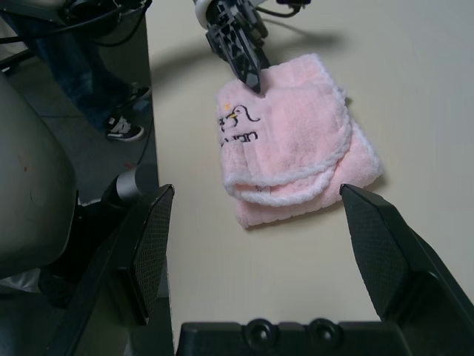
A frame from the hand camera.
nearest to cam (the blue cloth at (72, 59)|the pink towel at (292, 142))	The pink towel.
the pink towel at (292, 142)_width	13.2 centimeters.
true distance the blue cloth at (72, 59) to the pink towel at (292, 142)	114.5 centimeters.
